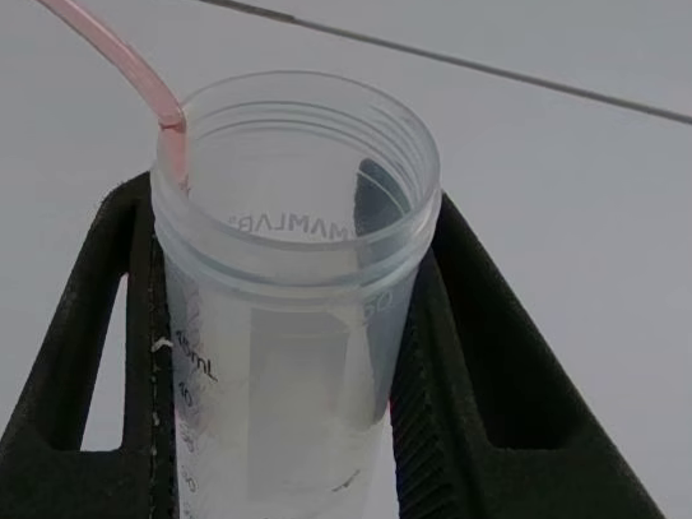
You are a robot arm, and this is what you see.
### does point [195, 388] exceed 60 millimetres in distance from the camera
Yes

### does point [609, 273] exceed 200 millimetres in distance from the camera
Yes

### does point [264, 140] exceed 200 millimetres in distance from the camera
No

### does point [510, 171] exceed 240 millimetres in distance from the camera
Yes

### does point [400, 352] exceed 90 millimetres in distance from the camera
Yes

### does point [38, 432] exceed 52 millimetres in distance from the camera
Yes

